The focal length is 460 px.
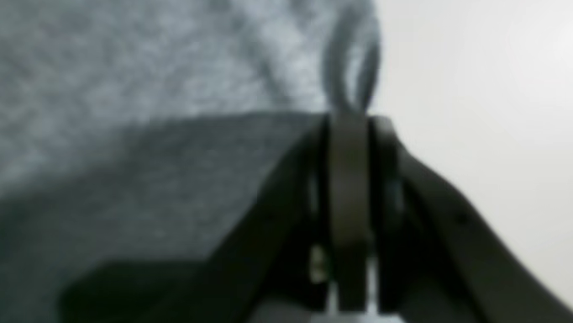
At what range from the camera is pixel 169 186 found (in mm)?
132

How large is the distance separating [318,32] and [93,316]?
0.101m

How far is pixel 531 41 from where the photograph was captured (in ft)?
0.422

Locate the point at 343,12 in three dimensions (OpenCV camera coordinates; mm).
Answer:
(16, -41, 128)

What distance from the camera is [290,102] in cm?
13.2

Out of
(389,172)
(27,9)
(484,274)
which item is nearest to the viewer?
(484,274)

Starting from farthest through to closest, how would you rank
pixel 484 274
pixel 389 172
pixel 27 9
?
pixel 27 9
pixel 389 172
pixel 484 274

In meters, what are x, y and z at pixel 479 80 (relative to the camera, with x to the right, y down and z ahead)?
(0.058, -0.024, 0.131)

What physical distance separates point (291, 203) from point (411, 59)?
6.5 cm

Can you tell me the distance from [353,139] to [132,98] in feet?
0.210

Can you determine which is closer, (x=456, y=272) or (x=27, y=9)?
(x=456, y=272)

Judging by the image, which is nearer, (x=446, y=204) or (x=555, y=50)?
(x=446, y=204)

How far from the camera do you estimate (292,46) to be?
12.9 cm

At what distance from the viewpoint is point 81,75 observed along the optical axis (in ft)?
0.428

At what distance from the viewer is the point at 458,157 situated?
0.136 m

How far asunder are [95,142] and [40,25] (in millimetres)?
31

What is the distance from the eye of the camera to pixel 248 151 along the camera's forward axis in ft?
0.421

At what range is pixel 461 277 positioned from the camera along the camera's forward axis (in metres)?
0.065

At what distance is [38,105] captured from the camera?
5.19 inches

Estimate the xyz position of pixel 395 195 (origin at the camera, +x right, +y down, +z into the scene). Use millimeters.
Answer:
(23, 7, 92)

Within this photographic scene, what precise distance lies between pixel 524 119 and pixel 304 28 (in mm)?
72

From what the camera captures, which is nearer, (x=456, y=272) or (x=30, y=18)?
(x=456, y=272)

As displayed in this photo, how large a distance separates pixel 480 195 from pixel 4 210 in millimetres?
136
